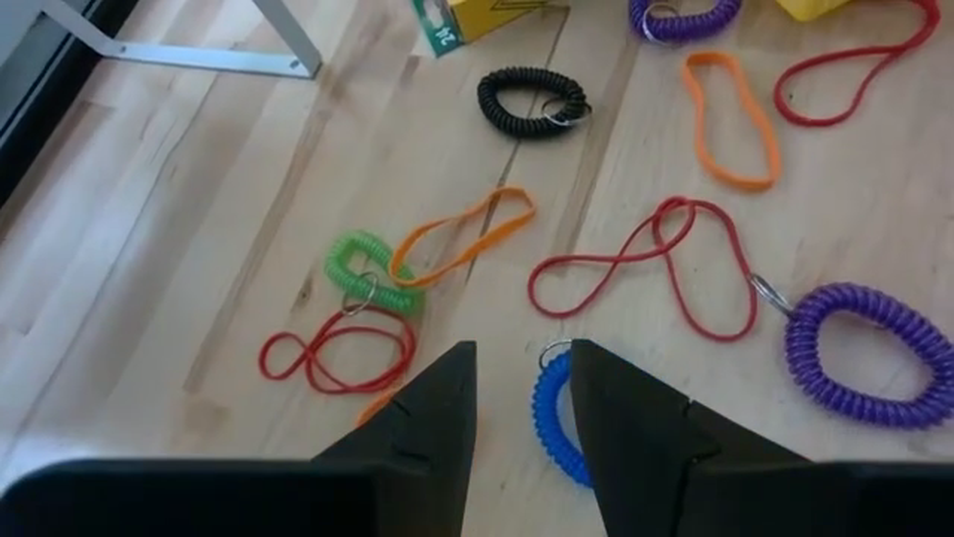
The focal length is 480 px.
Toward the green coil seen at (403, 300), the black coil seen at (515, 76) must move in the image in this vertical direction: down.
To line up with the gripper, the green coil seen at (403, 300) should be shifted sideways, as seen in the image, to the right.
